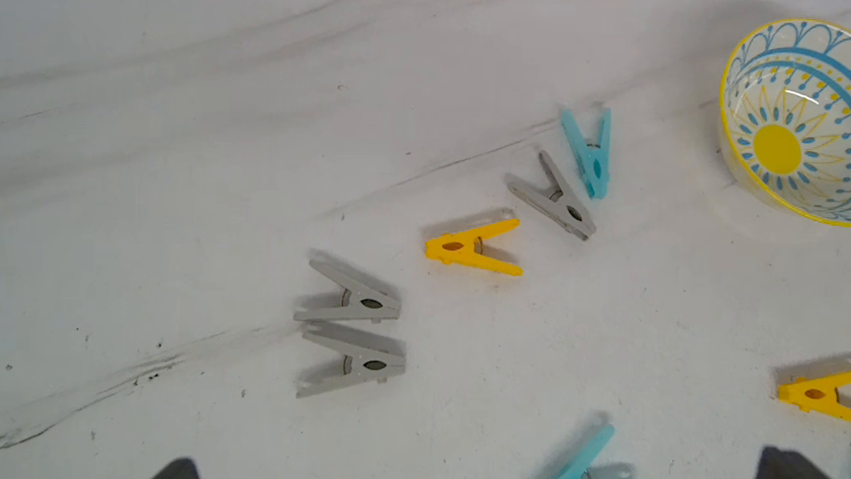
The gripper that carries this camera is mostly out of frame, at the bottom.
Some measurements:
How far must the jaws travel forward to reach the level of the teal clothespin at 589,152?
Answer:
246 millimetres
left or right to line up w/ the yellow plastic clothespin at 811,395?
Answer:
Right
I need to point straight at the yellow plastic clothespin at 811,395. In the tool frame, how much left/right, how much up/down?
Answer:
Right by 193 millimetres, then down by 164 millimetres
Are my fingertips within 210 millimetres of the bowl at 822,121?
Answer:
No
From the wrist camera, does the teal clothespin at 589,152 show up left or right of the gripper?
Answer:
Right
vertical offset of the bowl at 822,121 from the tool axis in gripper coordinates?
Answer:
Down by 54 millimetres
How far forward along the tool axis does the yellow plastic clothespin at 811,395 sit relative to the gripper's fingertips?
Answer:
162 millimetres
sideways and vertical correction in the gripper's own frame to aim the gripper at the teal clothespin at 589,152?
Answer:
Right by 75 millimetres, then down by 63 millimetres
